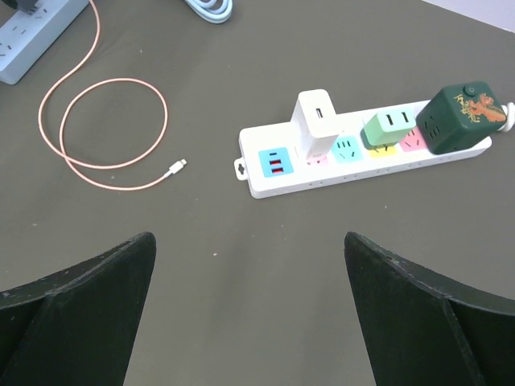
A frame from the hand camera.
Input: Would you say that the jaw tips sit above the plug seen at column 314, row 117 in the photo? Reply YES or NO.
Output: NO.
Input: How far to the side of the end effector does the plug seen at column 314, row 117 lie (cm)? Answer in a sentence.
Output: The lateral offset of the plug seen at column 314, row 117 from the gripper fingertips is 6.0 cm to the right.
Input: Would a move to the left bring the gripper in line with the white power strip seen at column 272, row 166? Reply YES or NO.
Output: NO
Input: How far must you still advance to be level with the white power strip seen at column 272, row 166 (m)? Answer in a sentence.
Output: The white power strip seen at column 272, row 166 lies ahead of the gripper tips, along the gripper axis, by 0.168 m.
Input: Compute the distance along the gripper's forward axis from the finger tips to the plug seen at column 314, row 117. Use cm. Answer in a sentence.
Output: Projected onto the approach axis, the distance from the fingertips to the plug seen at column 314, row 117 comes to 17.8 cm.
